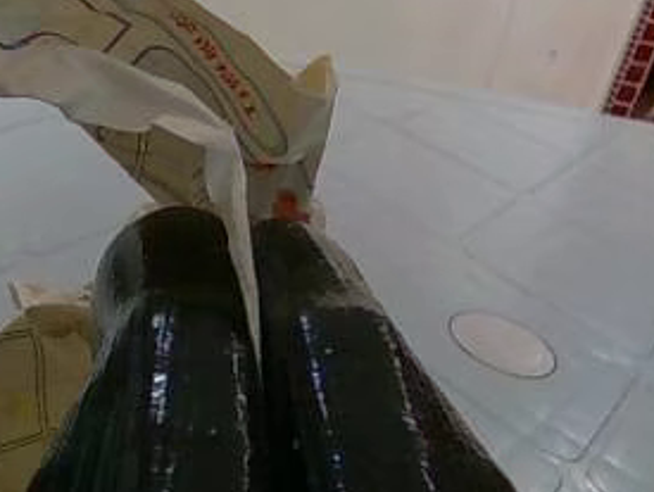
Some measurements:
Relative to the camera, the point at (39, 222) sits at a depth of 17.7 in.
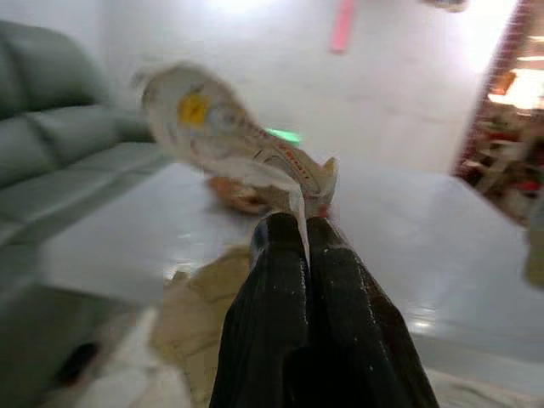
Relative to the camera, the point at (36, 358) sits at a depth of 31.2 in.
